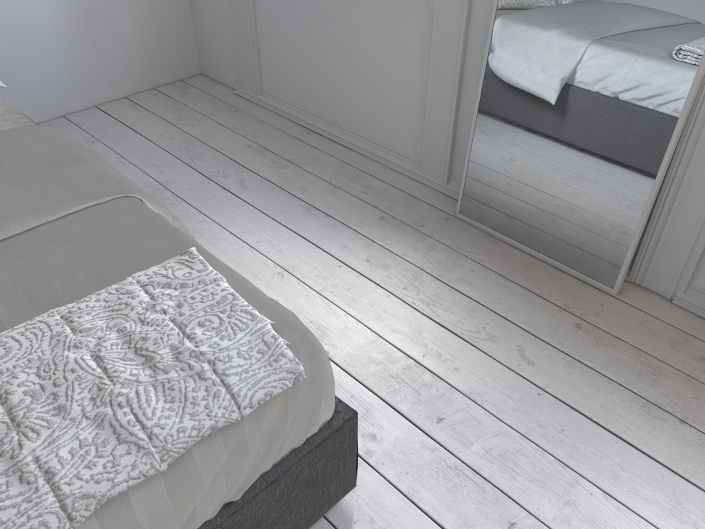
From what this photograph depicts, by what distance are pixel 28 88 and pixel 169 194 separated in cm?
106

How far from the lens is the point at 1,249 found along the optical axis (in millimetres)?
1318

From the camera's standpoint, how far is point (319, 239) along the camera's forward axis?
2.28 metres

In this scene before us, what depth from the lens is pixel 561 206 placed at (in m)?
2.06

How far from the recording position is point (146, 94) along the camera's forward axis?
3331 mm

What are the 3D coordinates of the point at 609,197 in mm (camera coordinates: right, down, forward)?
(811, -205, 1926)

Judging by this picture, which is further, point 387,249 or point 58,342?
point 387,249

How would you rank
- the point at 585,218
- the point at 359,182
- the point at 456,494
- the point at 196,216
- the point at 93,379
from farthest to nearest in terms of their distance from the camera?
1. the point at 359,182
2. the point at 196,216
3. the point at 585,218
4. the point at 456,494
5. the point at 93,379

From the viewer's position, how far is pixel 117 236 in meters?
1.37

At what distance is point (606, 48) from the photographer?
1762 millimetres

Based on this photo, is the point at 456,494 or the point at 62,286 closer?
the point at 62,286

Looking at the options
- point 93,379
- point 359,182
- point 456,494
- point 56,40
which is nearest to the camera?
point 93,379

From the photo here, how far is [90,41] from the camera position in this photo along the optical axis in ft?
9.99

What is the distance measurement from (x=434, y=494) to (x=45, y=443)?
916 mm

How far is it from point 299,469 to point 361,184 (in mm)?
1576

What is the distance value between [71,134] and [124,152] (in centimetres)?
35

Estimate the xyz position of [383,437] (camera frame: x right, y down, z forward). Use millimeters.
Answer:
(82, 454, 1589)

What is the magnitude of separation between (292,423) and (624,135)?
1339 millimetres

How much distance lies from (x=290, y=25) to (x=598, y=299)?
183cm

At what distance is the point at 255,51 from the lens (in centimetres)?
308

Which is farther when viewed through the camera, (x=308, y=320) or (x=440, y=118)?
(x=440, y=118)

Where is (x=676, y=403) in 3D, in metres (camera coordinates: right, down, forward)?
(0.89, 0.39, 1.68)

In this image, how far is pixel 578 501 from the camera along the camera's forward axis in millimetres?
1451
